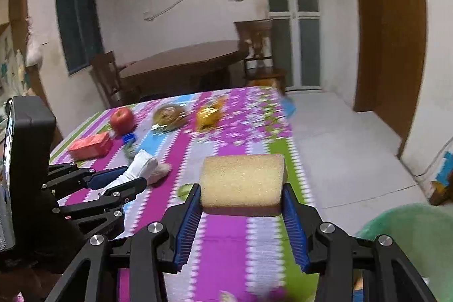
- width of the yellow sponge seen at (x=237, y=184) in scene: 4.5cm.
